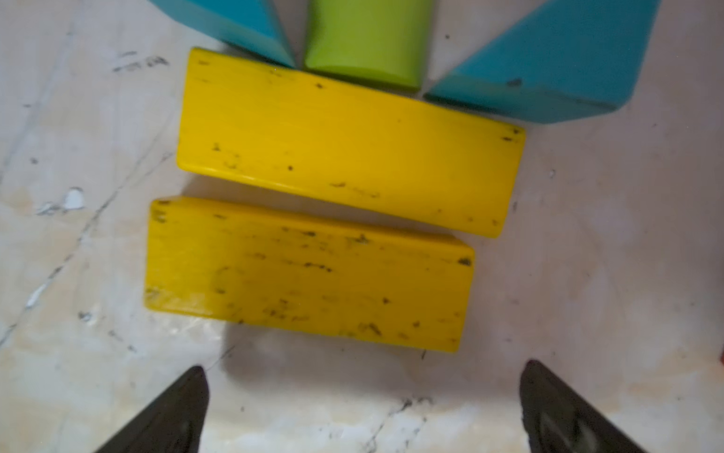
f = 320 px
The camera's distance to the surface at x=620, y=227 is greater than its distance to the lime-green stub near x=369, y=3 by 30 mm.
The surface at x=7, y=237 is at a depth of 98 mm.
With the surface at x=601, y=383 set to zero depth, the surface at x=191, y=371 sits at -23 mm.
